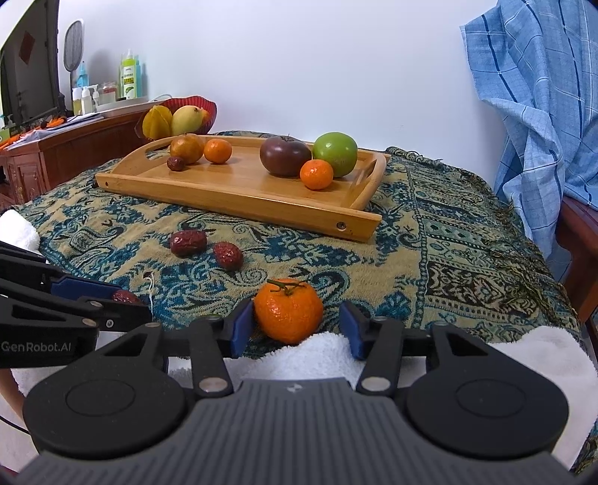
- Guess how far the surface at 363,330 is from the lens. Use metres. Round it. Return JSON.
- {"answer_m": 0.10}
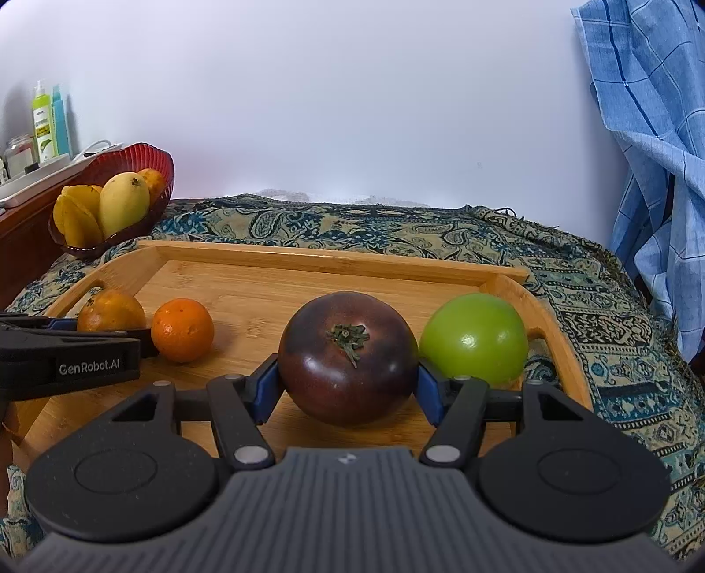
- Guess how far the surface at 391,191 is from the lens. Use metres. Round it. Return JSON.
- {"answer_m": 0.54}
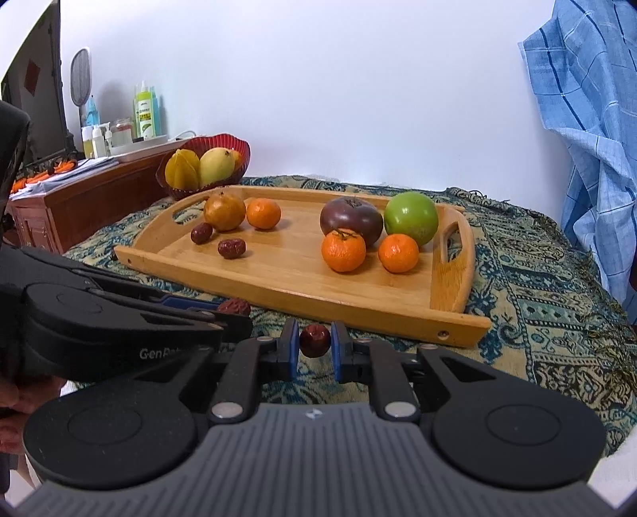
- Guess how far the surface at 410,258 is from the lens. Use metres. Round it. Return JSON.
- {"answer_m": 0.25}
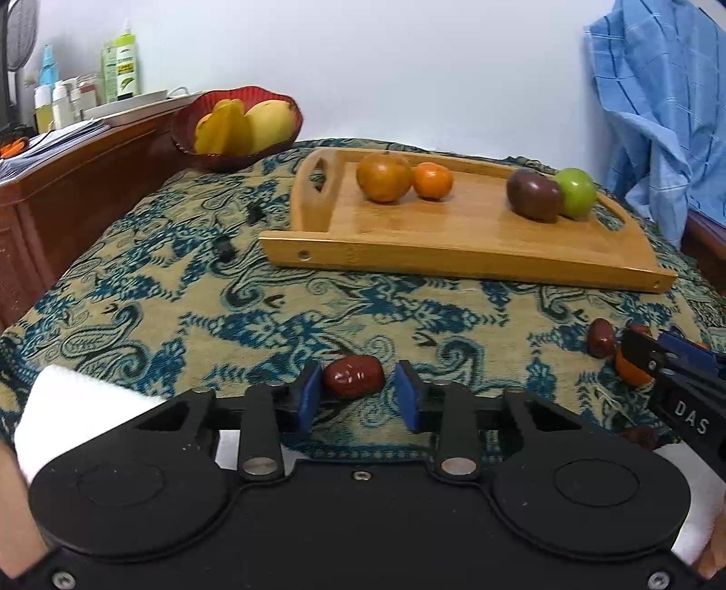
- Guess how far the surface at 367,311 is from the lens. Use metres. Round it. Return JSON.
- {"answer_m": 0.21}
